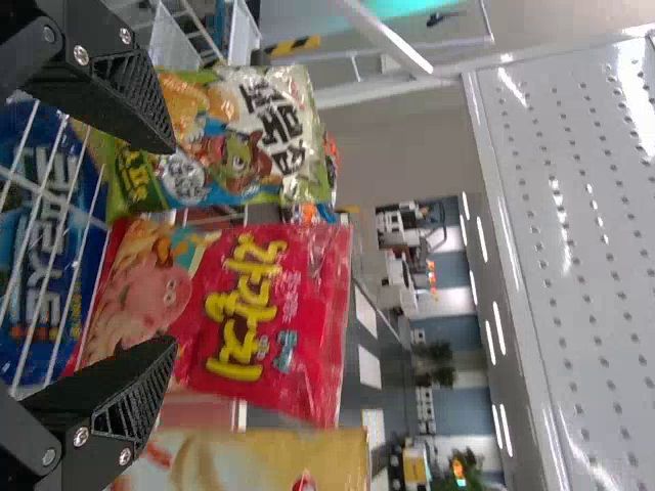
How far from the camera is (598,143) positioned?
35.0 centimetres

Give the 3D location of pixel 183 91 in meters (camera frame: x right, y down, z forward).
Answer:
(-0.135, -0.138, 0.364)

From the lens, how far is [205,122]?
1.218 feet

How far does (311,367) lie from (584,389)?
0.201 meters

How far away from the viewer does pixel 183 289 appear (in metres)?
0.312

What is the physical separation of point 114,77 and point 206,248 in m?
0.225

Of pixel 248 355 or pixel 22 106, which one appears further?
pixel 22 106

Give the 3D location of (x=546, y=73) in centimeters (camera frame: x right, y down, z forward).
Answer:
(20.8, -16.6, 38.9)

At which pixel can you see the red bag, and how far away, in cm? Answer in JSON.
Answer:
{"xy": [260, 316], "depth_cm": 30.6}

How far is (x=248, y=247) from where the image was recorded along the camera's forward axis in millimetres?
336

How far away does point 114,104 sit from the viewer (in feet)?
0.386

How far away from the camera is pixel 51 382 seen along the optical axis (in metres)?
0.352

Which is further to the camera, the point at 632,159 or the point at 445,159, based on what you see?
the point at 445,159

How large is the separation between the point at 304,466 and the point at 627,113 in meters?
0.392

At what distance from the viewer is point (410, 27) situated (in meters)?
1.877

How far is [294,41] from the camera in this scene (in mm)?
2124

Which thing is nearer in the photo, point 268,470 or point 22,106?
point 268,470

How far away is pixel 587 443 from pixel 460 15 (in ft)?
6.378
